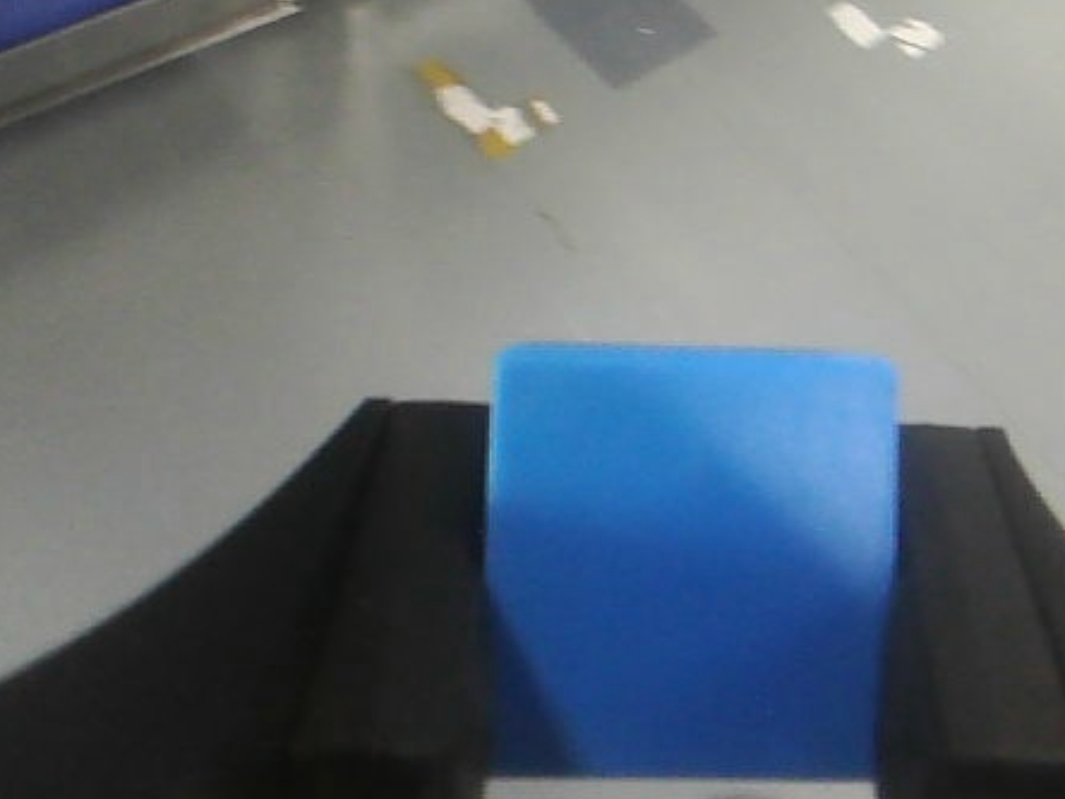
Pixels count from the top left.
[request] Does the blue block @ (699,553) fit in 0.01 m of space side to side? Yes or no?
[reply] No
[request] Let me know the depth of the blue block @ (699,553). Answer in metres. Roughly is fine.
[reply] 0.10 m
